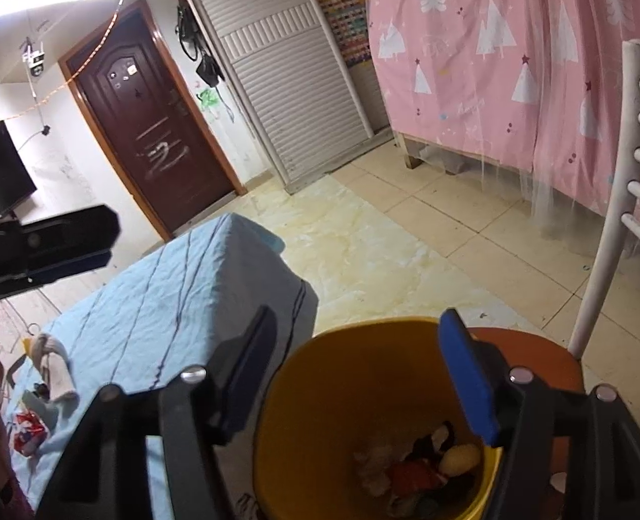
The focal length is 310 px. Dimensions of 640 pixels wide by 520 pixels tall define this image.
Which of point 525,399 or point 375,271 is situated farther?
point 375,271

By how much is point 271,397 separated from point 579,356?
0.46 meters

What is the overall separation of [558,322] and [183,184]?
2.81m

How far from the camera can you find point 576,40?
0.48 metres

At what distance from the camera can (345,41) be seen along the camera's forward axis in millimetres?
1825

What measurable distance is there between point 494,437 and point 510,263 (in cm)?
115.3

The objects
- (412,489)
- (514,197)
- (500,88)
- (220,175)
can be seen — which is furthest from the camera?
(220,175)

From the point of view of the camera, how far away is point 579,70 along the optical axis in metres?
0.53

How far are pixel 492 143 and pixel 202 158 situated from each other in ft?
7.61

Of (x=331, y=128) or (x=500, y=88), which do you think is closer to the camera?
(x=500, y=88)

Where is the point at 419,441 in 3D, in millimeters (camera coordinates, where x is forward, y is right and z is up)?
(361, 128, -253)

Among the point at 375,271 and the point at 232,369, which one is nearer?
the point at 232,369

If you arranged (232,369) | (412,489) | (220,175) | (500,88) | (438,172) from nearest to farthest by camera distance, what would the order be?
(232,369), (412,489), (500,88), (438,172), (220,175)

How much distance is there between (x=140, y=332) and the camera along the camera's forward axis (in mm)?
273

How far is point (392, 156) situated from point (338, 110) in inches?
19.98

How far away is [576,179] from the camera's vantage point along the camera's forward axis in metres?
0.71

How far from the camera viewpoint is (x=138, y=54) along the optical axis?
1.89 meters

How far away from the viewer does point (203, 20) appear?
143.5 cm

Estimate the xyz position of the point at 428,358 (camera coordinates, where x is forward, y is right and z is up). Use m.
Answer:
(0.311, 0.113, -0.108)

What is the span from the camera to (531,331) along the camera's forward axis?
79.1cm

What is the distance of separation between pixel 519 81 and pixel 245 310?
1.08 meters

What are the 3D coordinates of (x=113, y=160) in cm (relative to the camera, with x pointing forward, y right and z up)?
(215.1, -179.9, 80.1)

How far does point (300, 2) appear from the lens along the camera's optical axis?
1552 millimetres
